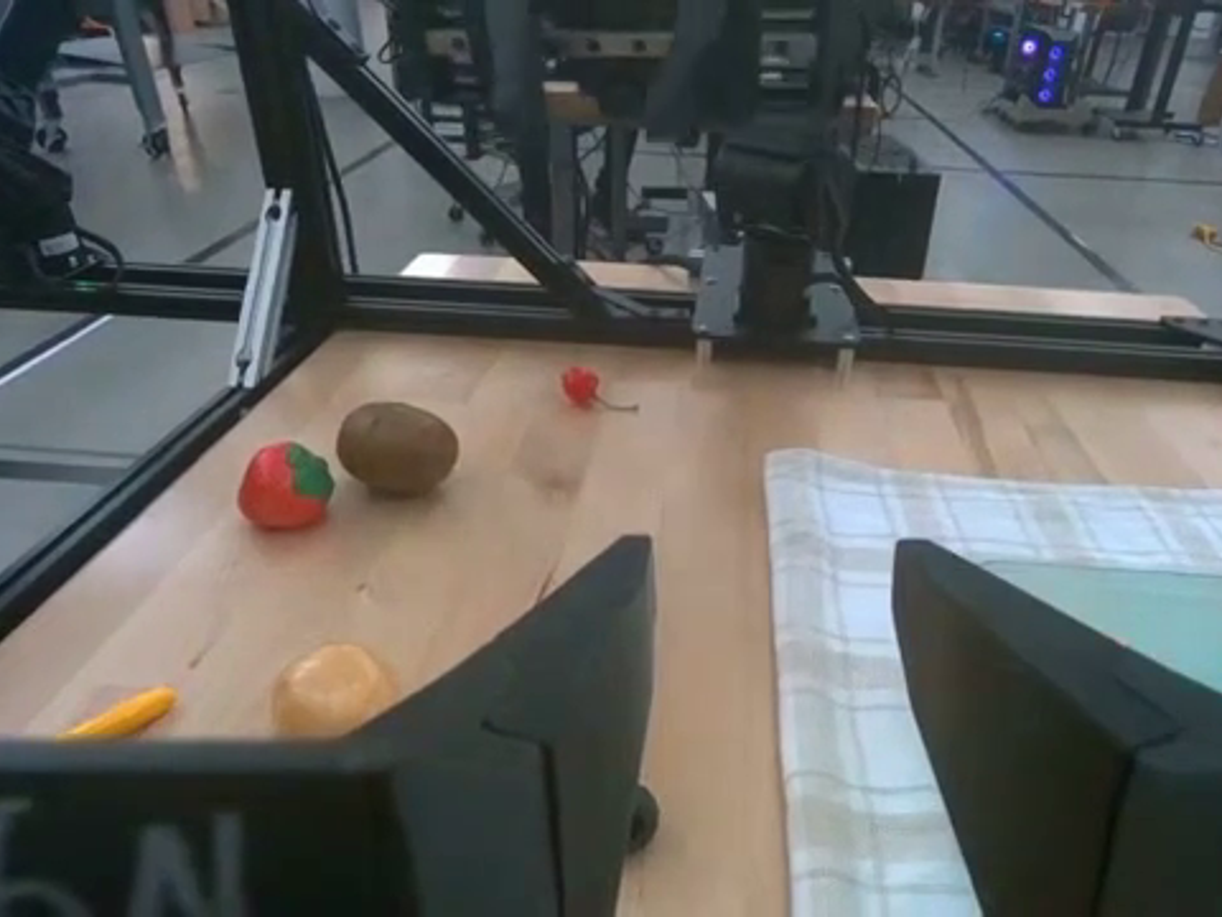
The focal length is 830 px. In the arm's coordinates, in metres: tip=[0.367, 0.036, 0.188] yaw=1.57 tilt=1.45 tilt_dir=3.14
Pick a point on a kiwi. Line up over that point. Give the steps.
Kiwi: pixel (395, 436)
Where the gripper would land: below the image
Gap right in the image ≈ -0.160 m
Gap up in the image ≈ 0.307 m
Image right, in the arm's axes = (cos(yaw), sin(yaw)) = (cos(1.57), sin(1.57)) = (0.001, 1.000)
Image up, in the arm's axes = (-sin(yaw), cos(yaw)) = (-1.000, 0.001)
Move = gap right × image right + gap up × image up = -0.160 × (0.001, 1.000) + 0.307 × (-1.000, 0.001) = (-0.307, -0.160) m
New position = tip + move = (0.367, 0.036) + (-0.307, -0.160) = (0.060, -0.124) m
Distance to move = √((-0.307)² + (-0.160)²) = 0.346 m
Already lined up (within 0.02 m)? 0.346 ≥ 0.02, so no
